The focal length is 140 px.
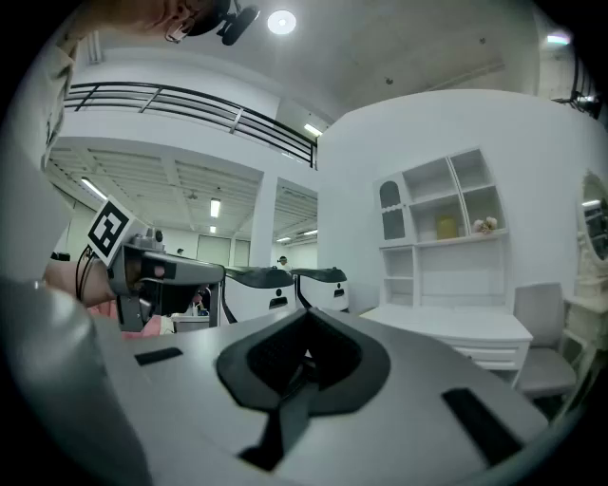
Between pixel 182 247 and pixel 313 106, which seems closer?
pixel 313 106

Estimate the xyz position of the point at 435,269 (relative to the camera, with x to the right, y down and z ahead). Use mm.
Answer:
(1075, 255, 957)

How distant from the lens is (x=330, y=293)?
50.13 inches

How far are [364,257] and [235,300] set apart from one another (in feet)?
4.450

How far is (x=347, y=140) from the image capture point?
6.630 feet

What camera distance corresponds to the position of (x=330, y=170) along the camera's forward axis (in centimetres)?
228.7

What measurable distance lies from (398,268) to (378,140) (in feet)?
5.139

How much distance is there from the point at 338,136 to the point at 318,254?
2.106 metres

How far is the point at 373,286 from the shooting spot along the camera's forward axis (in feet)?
4.670

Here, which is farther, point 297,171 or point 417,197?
point 297,171

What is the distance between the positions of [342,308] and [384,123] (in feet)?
7.593

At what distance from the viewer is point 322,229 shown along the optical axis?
225.6 centimetres

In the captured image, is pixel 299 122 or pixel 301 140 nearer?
pixel 301 140

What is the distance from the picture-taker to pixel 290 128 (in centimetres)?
251.1

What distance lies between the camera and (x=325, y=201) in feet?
7.472

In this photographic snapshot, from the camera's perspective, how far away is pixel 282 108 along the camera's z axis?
3161mm

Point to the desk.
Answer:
[456,327]

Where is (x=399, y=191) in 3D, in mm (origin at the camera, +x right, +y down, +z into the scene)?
(789, -404, 1076)
